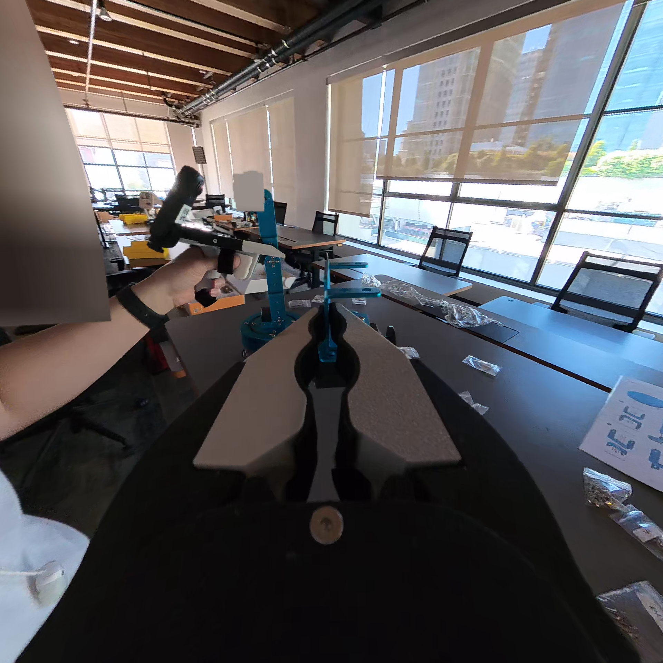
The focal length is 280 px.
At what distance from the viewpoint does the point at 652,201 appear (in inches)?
94.74

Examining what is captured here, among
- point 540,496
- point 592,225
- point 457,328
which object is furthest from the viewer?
point 592,225

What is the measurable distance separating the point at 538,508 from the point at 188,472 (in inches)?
2.93

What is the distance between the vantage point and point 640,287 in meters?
1.808

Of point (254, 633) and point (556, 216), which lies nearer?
point (254, 633)

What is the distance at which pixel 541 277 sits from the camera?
318.1cm

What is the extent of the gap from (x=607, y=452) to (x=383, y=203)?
4.803m

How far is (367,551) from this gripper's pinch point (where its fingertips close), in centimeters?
11.8

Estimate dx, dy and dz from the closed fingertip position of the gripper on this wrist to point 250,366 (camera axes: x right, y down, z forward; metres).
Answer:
(-0.026, 0.025, -0.060)

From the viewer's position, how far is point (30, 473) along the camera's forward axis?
4.504 feet

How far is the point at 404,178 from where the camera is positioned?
162.12 inches

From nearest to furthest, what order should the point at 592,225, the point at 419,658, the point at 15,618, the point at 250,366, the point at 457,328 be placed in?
the point at 419,658
the point at 250,366
the point at 15,618
the point at 457,328
the point at 592,225

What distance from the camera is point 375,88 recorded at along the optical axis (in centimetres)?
400.3

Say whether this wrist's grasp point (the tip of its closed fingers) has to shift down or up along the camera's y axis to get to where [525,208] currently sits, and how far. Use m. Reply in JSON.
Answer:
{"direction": "up", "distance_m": 1.363}

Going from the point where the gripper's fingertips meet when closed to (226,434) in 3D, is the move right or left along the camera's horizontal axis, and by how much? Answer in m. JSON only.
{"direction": "left", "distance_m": 0.025}

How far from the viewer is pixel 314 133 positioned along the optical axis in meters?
4.981

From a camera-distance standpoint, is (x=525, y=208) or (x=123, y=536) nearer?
(x=123, y=536)

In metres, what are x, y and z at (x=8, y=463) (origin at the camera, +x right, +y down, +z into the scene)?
(-1.648, 0.674, 1.419)

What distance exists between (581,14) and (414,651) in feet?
13.799

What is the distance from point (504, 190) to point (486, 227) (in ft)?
1.391

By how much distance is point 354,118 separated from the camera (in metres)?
4.406

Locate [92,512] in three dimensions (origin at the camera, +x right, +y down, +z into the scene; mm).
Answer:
(-1059, 804, 1232)

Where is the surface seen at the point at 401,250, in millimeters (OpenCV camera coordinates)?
(1150, -1325, 4551)

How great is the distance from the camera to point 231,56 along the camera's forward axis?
494.8 centimetres

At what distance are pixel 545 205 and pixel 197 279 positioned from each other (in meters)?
3.773

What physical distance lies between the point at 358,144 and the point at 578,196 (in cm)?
315.3
